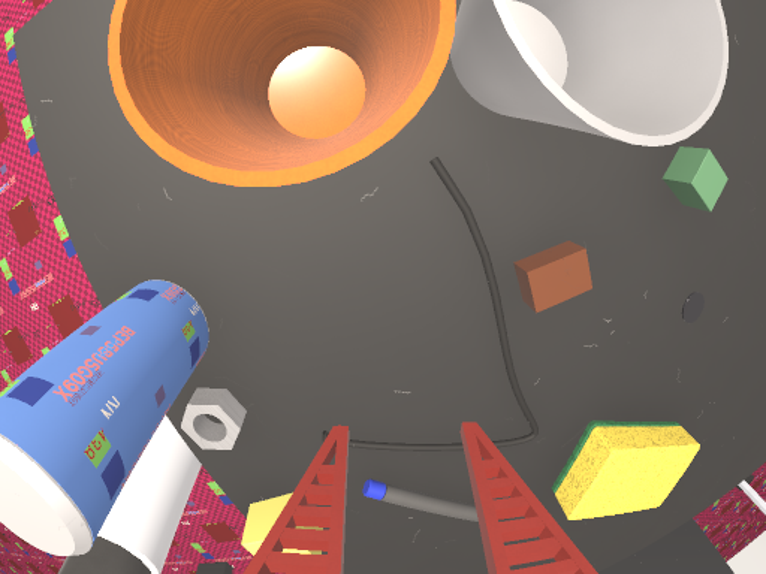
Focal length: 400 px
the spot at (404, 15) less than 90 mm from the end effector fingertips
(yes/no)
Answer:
No
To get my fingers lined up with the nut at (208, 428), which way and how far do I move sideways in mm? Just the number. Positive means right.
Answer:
-109
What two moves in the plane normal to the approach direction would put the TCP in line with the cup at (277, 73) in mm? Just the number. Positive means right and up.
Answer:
-52, 114
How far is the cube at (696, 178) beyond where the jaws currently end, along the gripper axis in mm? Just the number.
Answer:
75
